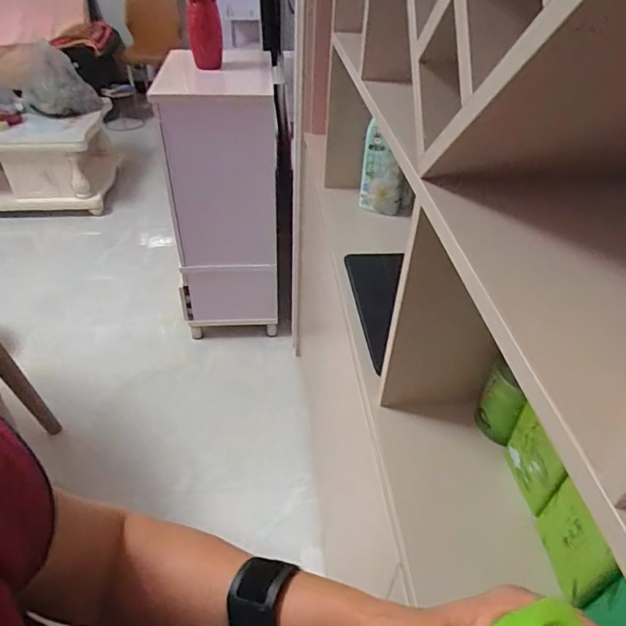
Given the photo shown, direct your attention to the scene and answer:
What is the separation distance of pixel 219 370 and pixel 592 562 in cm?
162.1

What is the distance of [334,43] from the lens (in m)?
0.91

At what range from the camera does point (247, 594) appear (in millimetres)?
292

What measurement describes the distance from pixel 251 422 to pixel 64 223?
1628 mm

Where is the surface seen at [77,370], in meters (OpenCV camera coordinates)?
(-0.969, 0.236, 2.015)

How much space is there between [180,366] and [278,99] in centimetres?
152.3

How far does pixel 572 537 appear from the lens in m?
0.47

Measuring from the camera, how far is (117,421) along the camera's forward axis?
6.121 feet

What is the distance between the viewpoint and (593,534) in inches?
17.83

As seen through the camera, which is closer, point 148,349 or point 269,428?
point 269,428

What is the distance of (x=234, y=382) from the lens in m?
1.91

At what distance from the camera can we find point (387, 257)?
2.919 ft

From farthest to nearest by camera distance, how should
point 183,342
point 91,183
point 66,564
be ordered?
point 91,183 → point 183,342 → point 66,564

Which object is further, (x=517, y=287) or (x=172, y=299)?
(x=172, y=299)

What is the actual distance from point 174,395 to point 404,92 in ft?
4.92

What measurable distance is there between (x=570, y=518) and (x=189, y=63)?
1652 millimetres

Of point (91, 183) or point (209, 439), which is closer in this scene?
point (209, 439)

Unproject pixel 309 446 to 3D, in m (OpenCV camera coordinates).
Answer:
(-0.012, 0.477, 1.752)

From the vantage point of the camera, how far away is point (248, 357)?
197.2cm

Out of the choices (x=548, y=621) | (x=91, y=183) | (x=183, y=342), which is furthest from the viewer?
(x=91, y=183)

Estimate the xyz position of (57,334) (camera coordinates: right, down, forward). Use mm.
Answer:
(-1094, 92, 2100)

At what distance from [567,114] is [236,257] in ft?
6.08

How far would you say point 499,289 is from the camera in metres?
0.46
